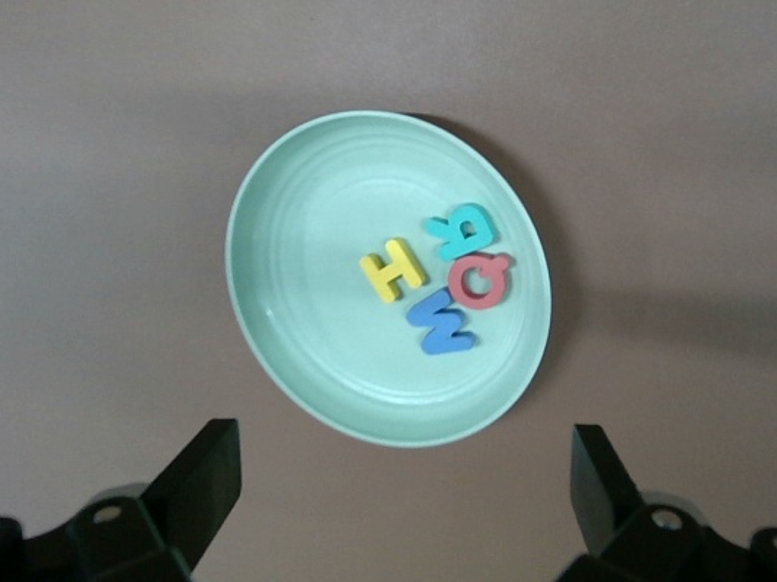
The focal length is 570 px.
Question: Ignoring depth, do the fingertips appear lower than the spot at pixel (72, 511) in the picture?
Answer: no

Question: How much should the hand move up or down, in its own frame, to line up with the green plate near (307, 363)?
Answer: 3.6 centimetres down

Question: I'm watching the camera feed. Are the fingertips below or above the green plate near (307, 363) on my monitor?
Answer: below

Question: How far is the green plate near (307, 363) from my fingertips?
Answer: roughly 21.6 centimetres

